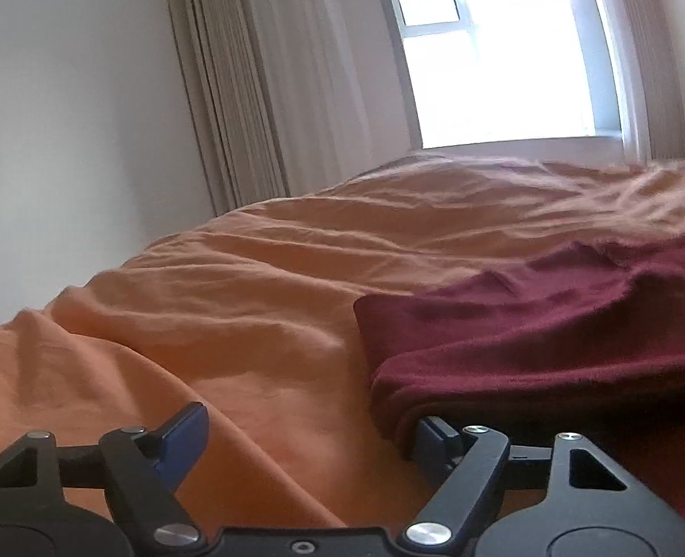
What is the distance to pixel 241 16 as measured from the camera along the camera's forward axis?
7.967 ft

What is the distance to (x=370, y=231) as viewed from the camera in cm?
51.2

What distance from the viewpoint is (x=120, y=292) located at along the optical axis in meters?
0.373

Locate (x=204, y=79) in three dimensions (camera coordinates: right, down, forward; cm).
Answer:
(-89.7, -135.4, 258.6)

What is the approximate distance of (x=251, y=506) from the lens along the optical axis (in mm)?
131

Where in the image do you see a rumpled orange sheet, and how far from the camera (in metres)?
[241, 314], 0.310 metres

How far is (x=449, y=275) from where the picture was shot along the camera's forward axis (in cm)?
36.7

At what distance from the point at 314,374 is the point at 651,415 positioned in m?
0.172

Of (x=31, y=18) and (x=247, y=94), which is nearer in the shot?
(x=31, y=18)

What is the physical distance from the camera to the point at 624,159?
7.728ft

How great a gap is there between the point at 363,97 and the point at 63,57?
1.776m

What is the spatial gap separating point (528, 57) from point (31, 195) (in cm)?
337.8

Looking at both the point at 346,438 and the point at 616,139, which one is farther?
the point at 616,139

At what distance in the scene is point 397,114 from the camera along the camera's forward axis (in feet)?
8.548

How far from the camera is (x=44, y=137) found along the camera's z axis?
1.454m

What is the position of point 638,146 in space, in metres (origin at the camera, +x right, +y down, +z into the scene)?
(1.875, -0.860, 2.158)

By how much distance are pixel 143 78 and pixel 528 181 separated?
93.29 inches

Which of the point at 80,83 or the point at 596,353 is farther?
the point at 80,83
